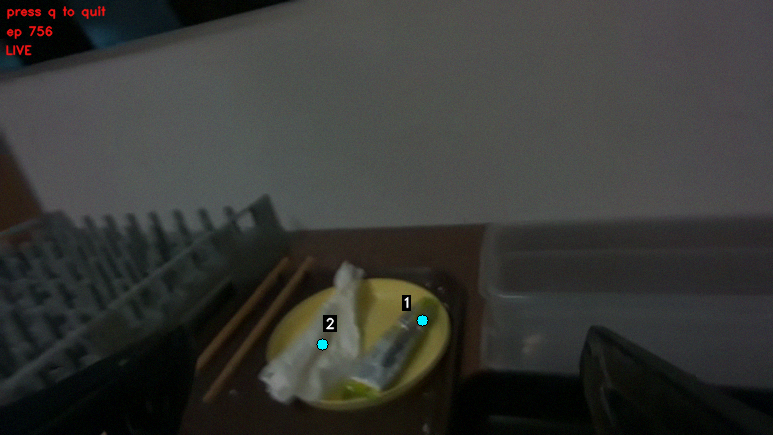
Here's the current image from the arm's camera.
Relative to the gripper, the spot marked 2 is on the left.
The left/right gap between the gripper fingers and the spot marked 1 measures 1.5 in right.
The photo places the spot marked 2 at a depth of 15.2 in.
